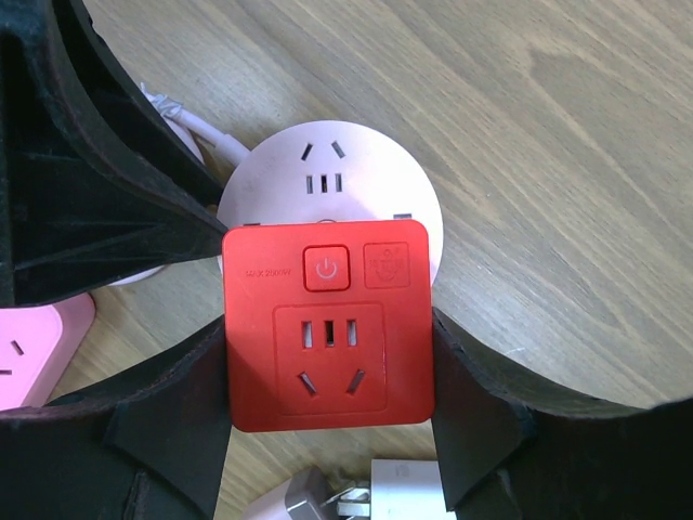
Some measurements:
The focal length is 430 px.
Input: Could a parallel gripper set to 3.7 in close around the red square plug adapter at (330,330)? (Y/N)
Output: Y
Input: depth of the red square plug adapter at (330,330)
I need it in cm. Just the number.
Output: 12.1
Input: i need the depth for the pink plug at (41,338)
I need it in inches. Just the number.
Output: 7.6
